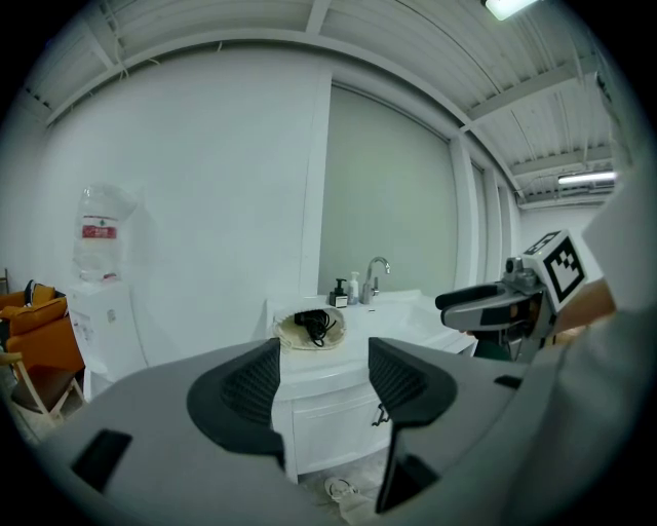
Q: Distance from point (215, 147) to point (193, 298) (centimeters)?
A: The distance from point (193, 298) to point (215, 147) is 79.2 centimeters.
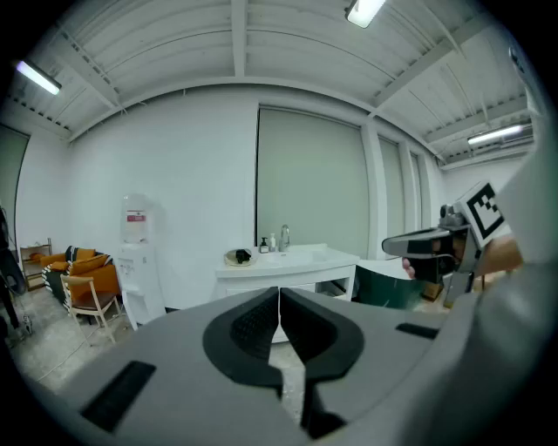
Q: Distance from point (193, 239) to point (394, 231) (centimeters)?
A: The distance from point (394, 231) to point (193, 239) is 278.4 centimeters.
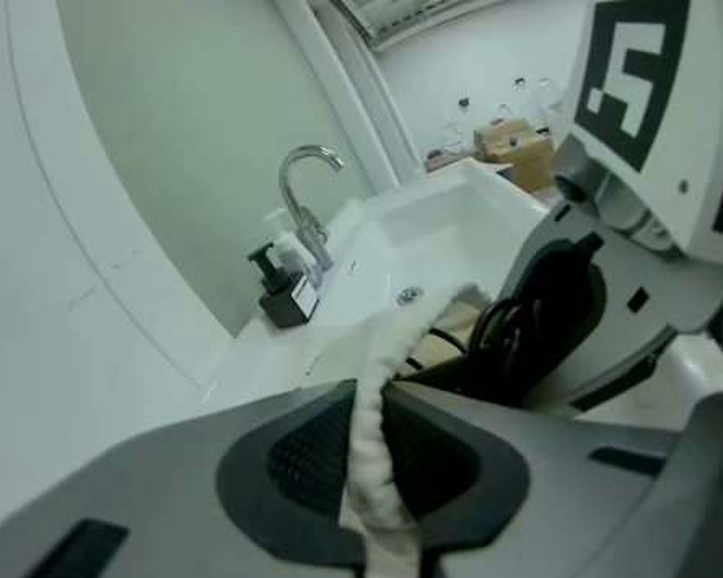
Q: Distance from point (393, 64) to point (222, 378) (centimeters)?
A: The distance from point (222, 378) to point (393, 64) is 454.5 centimeters.
